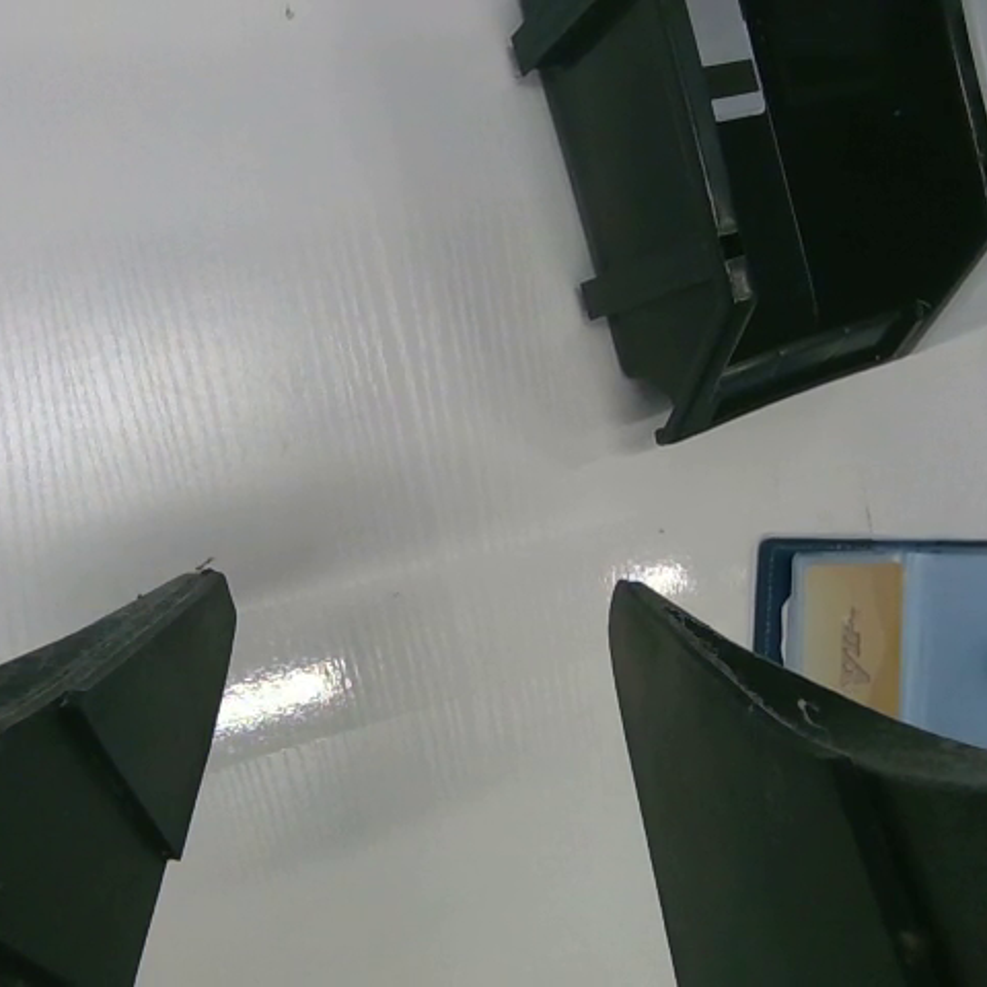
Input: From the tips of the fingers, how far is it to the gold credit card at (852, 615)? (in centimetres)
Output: 26
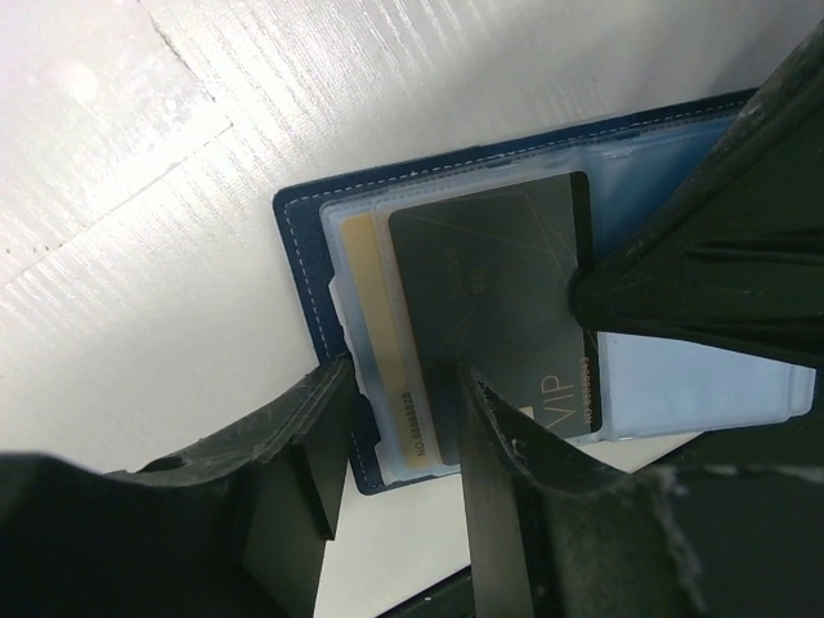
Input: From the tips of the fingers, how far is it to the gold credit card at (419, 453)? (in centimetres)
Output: 3
